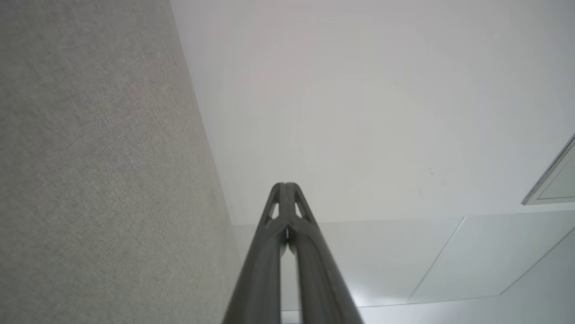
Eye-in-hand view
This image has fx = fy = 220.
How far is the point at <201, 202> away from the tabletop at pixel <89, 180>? 8.2 inches
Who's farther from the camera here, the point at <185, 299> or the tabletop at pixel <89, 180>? the point at <185, 299>
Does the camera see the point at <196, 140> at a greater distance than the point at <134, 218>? yes
